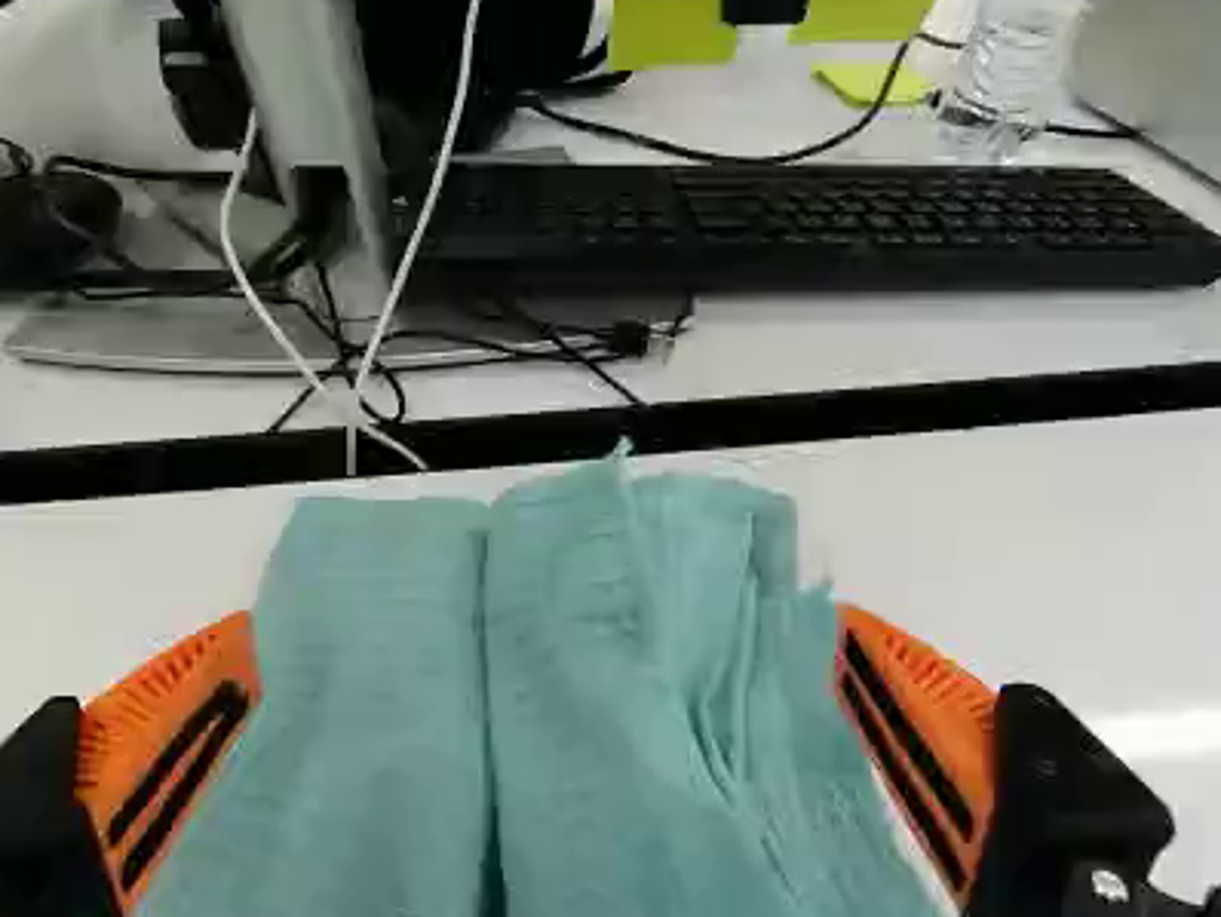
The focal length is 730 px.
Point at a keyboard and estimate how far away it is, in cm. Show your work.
Pixel: (519, 225)
Endpoints: (431, 228), (1204, 228)
Size in the image = 1204 − 431 = 773 px
Physical size ≈ 41.3 cm
Depth = focal length × physical size / size in the image = 730 × 41.3 / 773 = 39.0 cm
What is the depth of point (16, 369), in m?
0.351
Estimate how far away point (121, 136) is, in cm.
41.9
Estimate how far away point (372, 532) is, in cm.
26.2
